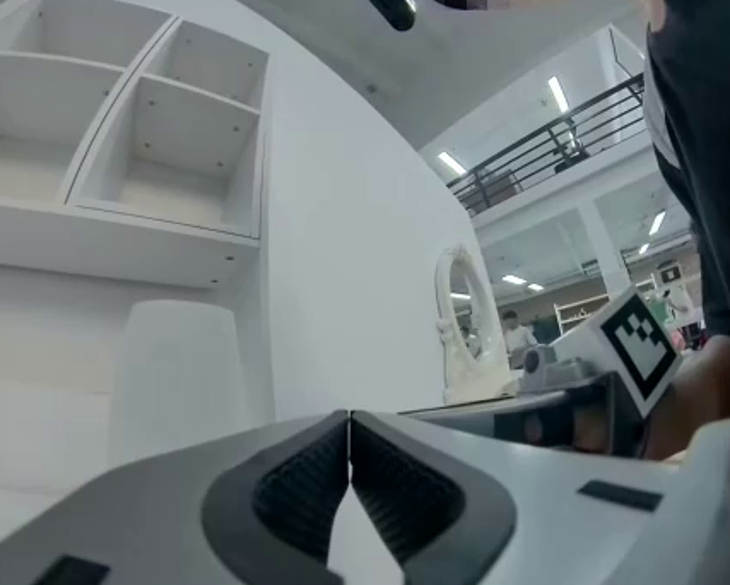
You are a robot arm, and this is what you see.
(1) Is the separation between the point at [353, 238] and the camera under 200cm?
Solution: yes
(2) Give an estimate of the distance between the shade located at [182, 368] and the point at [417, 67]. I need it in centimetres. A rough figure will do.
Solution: 577cm
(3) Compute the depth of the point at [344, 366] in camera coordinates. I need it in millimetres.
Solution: 705mm
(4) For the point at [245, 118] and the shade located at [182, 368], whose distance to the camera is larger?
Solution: the point at [245, 118]
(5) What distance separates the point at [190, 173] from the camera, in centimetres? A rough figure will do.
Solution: 52cm
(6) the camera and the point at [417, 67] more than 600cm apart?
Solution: no
